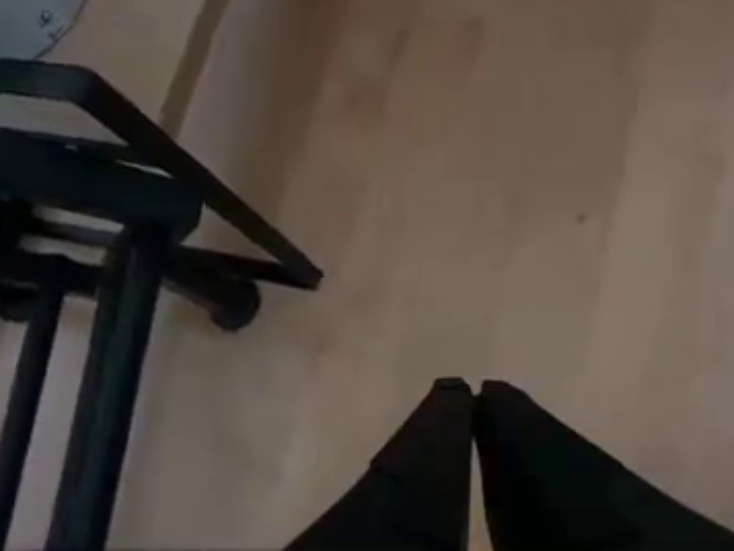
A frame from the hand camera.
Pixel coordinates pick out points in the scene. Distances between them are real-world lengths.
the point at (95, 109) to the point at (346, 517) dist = 0.174 m
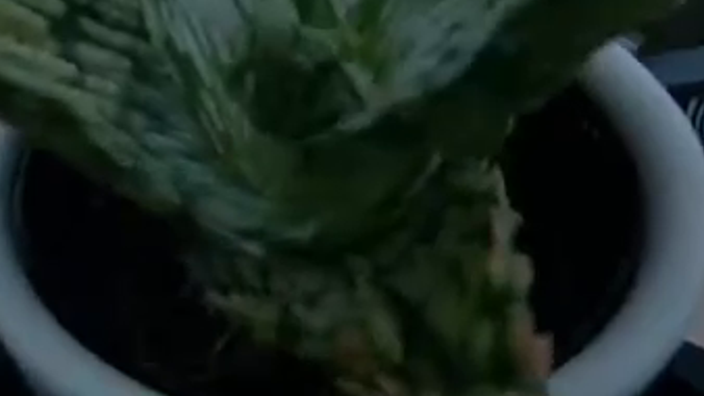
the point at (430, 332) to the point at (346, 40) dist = 0.030 m
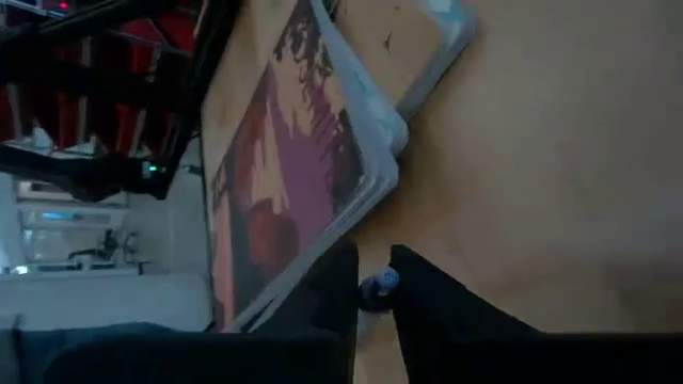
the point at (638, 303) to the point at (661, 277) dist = 0.009 m
